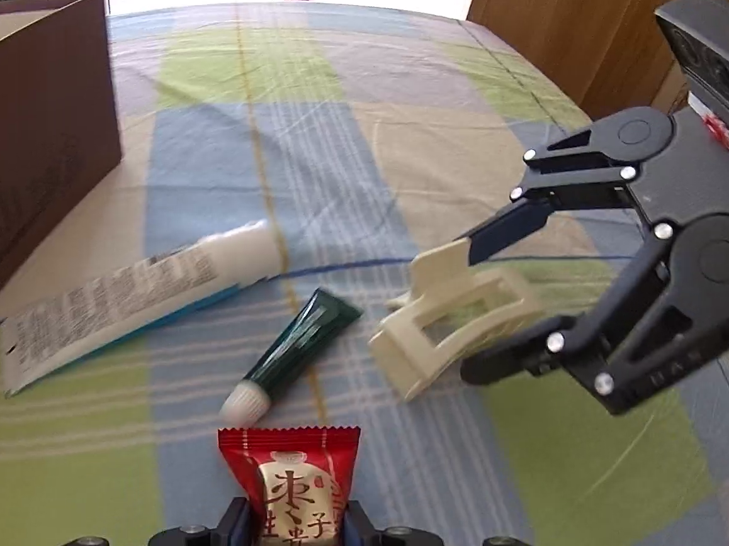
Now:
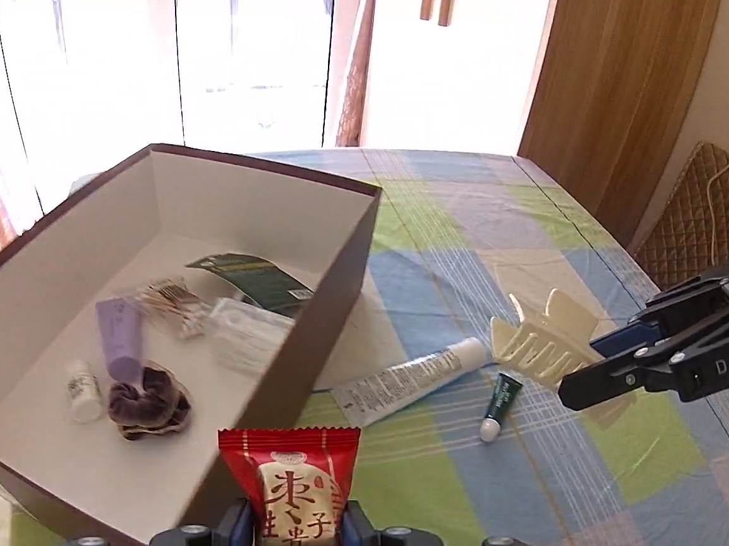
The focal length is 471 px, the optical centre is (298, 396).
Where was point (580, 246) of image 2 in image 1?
[537, 119]
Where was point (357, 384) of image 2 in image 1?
[34, 313]
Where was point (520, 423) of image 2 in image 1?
[336, 393]
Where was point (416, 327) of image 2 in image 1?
[185, 209]
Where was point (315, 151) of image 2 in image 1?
[173, 9]
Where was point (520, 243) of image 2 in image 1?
[435, 100]
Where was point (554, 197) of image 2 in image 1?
[508, 64]
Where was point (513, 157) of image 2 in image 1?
[460, 21]
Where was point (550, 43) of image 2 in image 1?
out of view
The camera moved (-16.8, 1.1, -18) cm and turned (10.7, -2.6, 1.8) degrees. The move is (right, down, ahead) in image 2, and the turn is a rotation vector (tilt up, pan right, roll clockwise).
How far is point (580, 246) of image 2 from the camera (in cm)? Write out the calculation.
Match in image 1: (537, 119)
Lens distortion: too large to triangulate
Depth by eye ≈ 56.1 cm
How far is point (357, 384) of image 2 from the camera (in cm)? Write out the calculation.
Match in image 1: (34, 313)
Lens distortion: too large to triangulate
Depth by eye ≈ 38.8 cm
